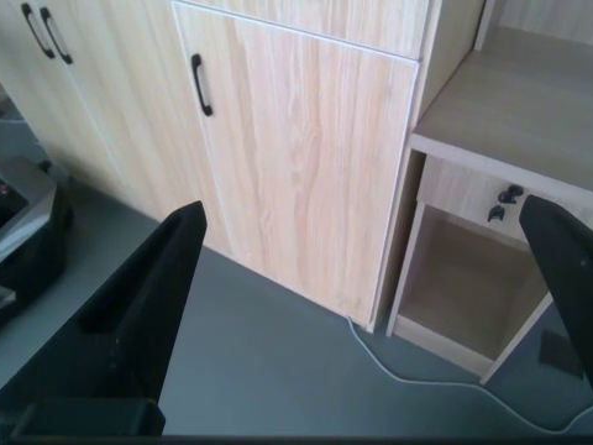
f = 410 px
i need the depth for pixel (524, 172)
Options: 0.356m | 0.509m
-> 0.509m
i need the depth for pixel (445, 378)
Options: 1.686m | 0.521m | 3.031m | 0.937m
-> 0.937m
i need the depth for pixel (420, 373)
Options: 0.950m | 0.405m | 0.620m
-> 0.950m
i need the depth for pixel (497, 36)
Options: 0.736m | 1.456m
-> 0.736m
